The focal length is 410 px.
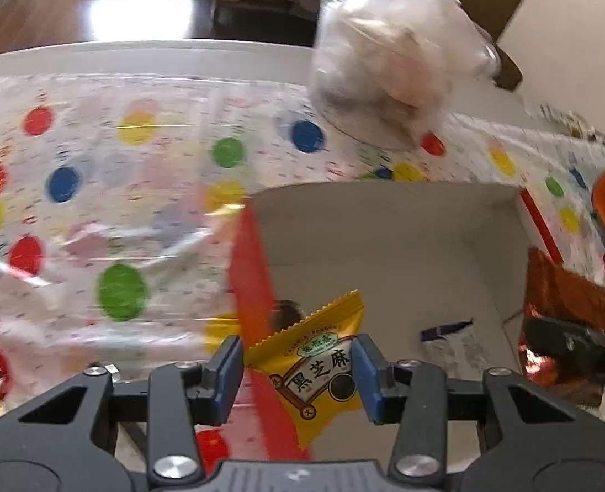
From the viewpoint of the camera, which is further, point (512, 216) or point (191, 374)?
point (512, 216)

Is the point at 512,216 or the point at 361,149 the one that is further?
the point at 361,149

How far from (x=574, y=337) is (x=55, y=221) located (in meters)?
0.42

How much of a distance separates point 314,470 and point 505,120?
0.72 meters

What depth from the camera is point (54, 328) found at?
297 millimetres

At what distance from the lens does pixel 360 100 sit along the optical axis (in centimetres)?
49.8

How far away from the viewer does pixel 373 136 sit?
509 millimetres

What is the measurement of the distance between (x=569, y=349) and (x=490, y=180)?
40.4cm

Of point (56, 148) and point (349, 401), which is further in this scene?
point (56, 148)

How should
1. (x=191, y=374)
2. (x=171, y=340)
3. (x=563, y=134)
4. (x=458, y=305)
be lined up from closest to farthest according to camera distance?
1. (x=191, y=374)
2. (x=171, y=340)
3. (x=458, y=305)
4. (x=563, y=134)

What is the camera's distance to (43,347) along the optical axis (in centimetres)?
28.6

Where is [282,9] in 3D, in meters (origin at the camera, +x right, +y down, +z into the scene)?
(-0.093, -1.155, 1.782)

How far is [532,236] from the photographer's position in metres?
0.36

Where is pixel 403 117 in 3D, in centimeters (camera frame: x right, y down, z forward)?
(12.9, -16.2, 49.6)

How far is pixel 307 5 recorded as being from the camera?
1.69m

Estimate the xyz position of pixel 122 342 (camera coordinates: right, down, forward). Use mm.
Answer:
(-146, 79, 308)

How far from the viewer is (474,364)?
357mm

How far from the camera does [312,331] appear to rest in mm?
157

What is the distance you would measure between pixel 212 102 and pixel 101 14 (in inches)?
79.29

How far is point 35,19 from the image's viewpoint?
5.624 ft

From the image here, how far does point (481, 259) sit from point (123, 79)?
49.2 cm

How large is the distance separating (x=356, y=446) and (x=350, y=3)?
0.45 meters

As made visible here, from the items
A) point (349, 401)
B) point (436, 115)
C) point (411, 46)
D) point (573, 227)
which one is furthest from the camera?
point (573, 227)
